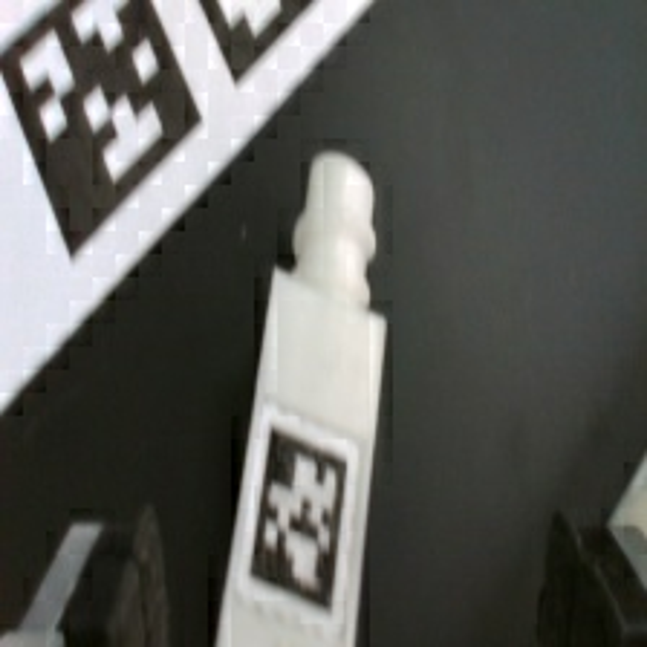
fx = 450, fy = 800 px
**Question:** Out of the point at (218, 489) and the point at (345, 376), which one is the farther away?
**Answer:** The farther one is the point at (218, 489).

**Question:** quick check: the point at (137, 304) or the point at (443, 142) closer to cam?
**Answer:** Closer: the point at (137, 304)

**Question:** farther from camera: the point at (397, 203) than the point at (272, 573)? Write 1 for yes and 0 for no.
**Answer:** 1

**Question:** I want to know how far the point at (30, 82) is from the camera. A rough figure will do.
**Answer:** 15cm or so.

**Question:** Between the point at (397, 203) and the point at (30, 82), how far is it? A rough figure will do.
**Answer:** That's roughly 12cm.

